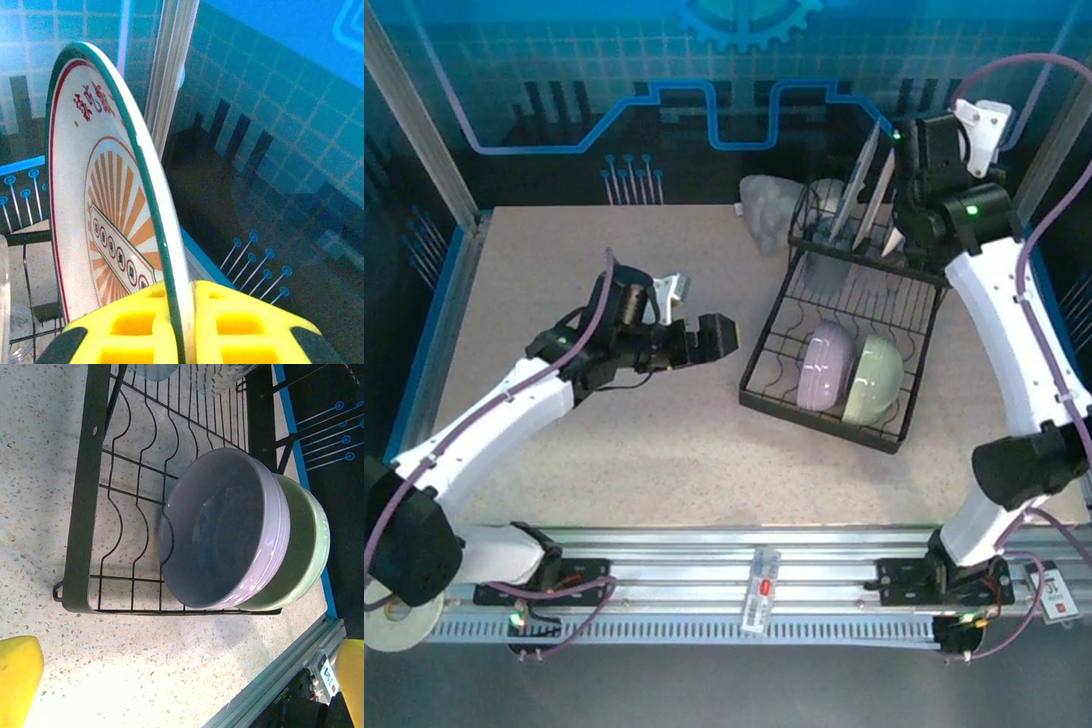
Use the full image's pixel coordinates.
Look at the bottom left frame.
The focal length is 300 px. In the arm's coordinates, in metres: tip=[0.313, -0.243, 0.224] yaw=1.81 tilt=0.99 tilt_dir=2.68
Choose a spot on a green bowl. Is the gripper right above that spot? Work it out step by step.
Green bowl: pixel (306, 554)
Where the gripper would land: (11, 626)
Offset right in the picture ≈ 0.203 m
Offset up in the picture ≈ 0.066 m
Picture right, in the arm's axes = (cos(yaw), sin(yaw)) = (cos(1.81), sin(1.81)) = (-0.237, 0.972)
Picture up, in the arm's axes = (-sin(yaw), cos(yaw)) = (-0.972, -0.237)
Move = offset right × picture right + offset up × picture up = 0.203 × (-0.237, 0.972) + 0.066 × (-0.972, -0.237) = (-0.112, 0.182) m
New position = tip + move = (0.313, -0.243) + (-0.112, 0.182) = (0.201, -0.061) m
Distance to move = √((-0.112)² + 0.182²) = 0.214 m
Lined up (within 0.02 m)? 0.214 ≥ 0.02, so no
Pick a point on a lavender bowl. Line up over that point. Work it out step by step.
Lavender bowl: pixel (221, 526)
Where the gripper would land: (11, 626)
Offset right in the picture ≈ 0.174 m
Offset up in the picture ≈ 0.104 m
Picture right, in the arm's axes = (cos(yaw), sin(yaw)) = (cos(1.81), sin(1.81)) = (-0.237, 0.972)
Picture up, in the arm's axes = (-sin(yaw), cos(yaw)) = (-0.972, -0.237)
Move = offset right × picture right + offset up × picture up = 0.174 × (-0.237, 0.972) + 0.104 × (-0.972, -0.237) = (-0.142, 0.144) m
New position = tip + move = (0.313, -0.243) + (-0.142, 0.144) = (0.171, -0.099) m
Distance to move = √((-0.142)² + 0.144²) = 0.202 m
Lined up already (within 0.02 m)? 0.202 ≥ 0.02, so no
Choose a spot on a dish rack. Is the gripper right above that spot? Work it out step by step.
Dish rack: pixel (85, 515)
Where the gripper would land: (11, 626)
Offset right in the picture ≈ 0.029 m
Offset up in the picture ≈ 0.088 m
Picture right, in the arm's axes = (cos(yaw), sin(yaw)) = (cos(1.81), sin(1.81)) = (-0.237, 0.972)
Picture up, in the arm's axes = (-sin(yaw), cos(yaw)) = (-0.972, -0.237)
Move = offset right × picture right + offset up × picture up = 0.029 × (-0.237, 0.972) + 0.088 × (-0.972, -0.237) = (-0.092, 0.007) m
New position = tip + move = (0.313, -0.243) + (-0.092, 0.007) = (0.221, -0.236) m
Distance to move = √((-0.092)² + 0.007²) = 0.092 m
Lined up (within 0.02 m)? 0.092 ≥ 0.02, so no
